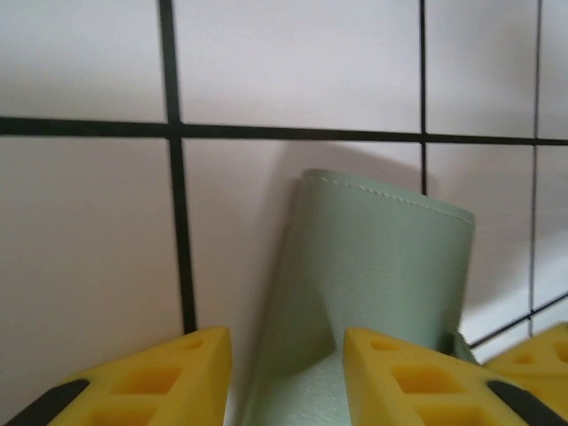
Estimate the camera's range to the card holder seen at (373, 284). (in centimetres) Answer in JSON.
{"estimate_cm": 10.0}
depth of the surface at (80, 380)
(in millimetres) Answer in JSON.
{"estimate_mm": 64}
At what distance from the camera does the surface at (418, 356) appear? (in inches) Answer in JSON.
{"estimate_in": 2.8}
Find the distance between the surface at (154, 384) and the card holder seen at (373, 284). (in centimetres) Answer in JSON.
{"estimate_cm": 6.1}
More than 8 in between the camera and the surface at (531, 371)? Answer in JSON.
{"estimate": false}
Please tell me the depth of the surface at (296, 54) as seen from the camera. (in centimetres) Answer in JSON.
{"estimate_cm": 10.6}
